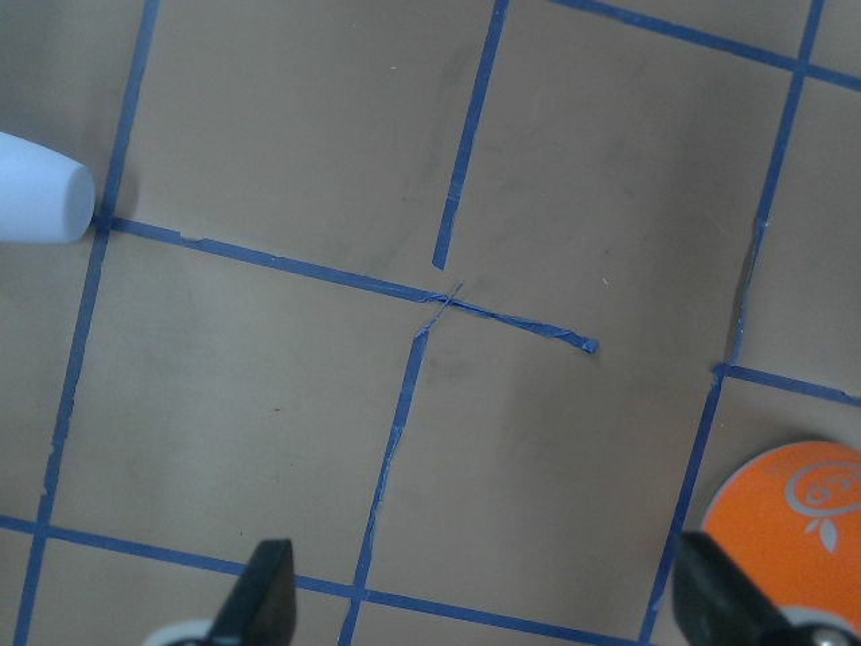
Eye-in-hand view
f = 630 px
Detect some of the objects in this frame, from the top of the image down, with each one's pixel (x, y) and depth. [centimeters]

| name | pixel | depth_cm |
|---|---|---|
| white cup | [47, 197] | 39.5 |
| orange round plate | [790, 518] | 41.1 |

